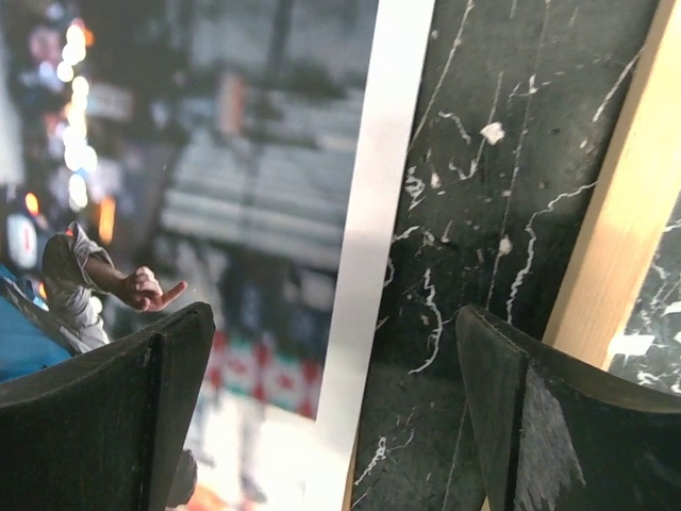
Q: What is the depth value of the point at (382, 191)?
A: I'd say 15.4 cm.
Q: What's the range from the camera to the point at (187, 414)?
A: Close to 12.7 cm.
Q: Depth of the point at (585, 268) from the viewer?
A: 13.0 cm or so.
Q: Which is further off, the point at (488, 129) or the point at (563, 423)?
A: The point at (488, 129) is the more distant one.
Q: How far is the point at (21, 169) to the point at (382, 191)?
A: Around 17.1 cm.
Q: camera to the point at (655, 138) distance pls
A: The point at (655, 138) sits about 11.8 cm away.
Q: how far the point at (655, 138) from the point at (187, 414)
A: Roughly 14.5 cm.
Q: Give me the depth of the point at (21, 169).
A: Roughly 21.4 cm.
